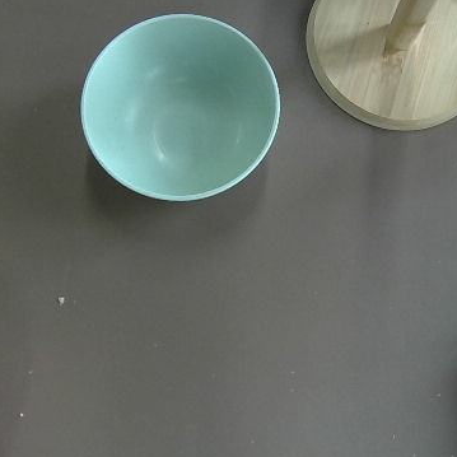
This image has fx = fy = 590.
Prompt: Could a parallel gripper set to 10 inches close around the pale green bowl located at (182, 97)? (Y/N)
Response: Y

